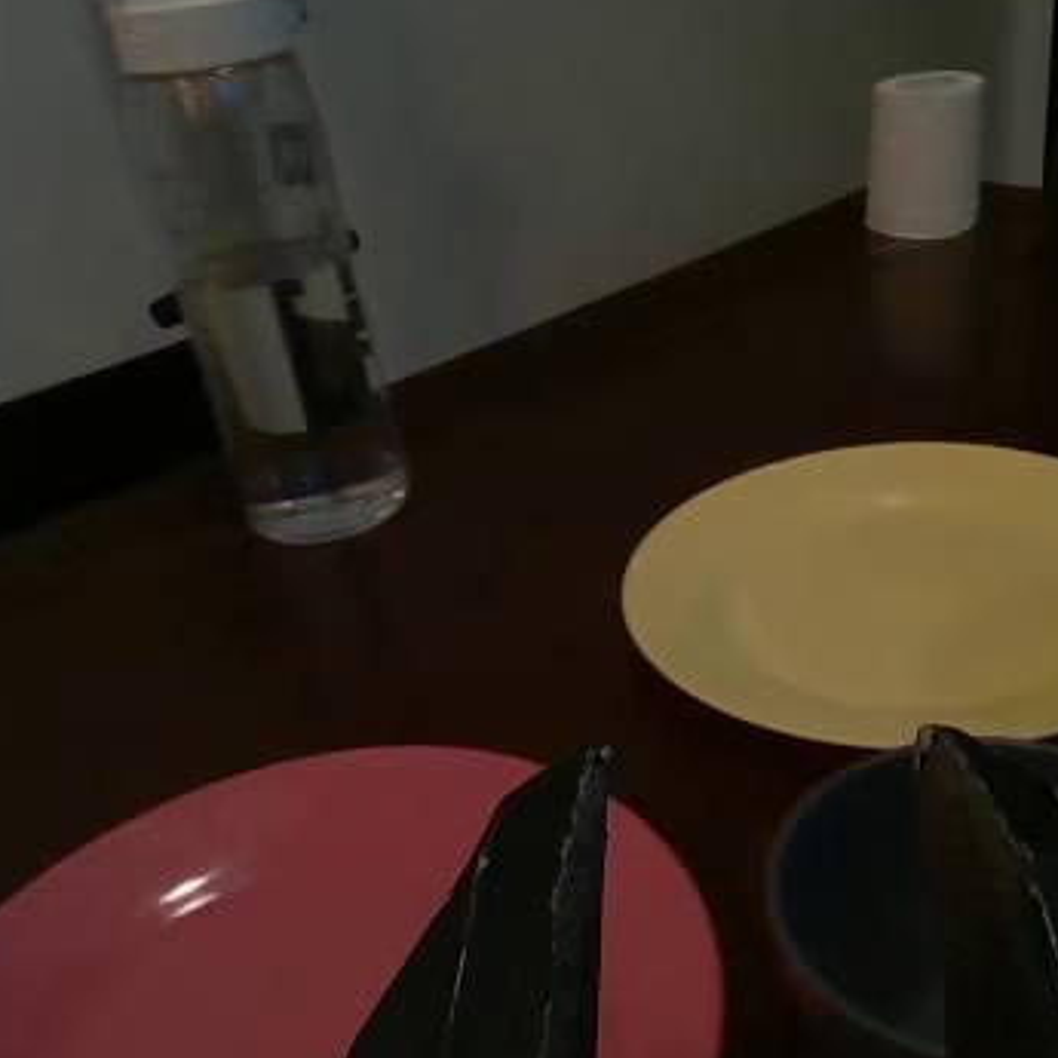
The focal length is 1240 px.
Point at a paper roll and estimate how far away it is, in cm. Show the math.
Pixel: (927, 118)
Edge pixels: (921, 238), (927, 76)
Span in pixels = sqrt((927 - 921)^2 + (238 - 76)^2) = 162 px
Physical span ≈ 10.0 cm
Depth = focal length * physical span / span in pixels = 1240 * 10.0 / 162 = 76.5 cm
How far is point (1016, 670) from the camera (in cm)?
40.2
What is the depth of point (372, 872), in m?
0.34
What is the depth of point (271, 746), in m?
0.40
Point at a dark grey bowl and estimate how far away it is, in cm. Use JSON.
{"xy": [851, 912], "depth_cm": 28.1}
